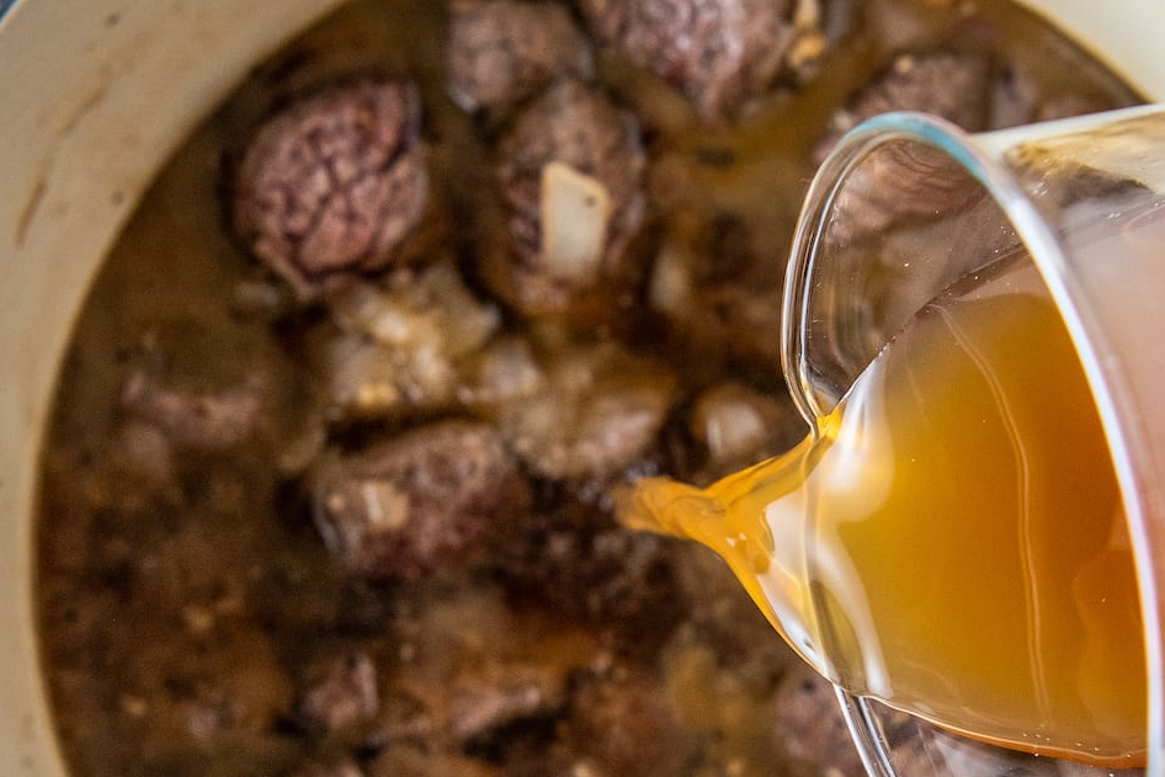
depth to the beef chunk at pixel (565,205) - 44 cm
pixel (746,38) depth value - 43 cm
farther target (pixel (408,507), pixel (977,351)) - pixel (408,507)
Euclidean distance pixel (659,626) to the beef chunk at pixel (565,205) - 7 cm
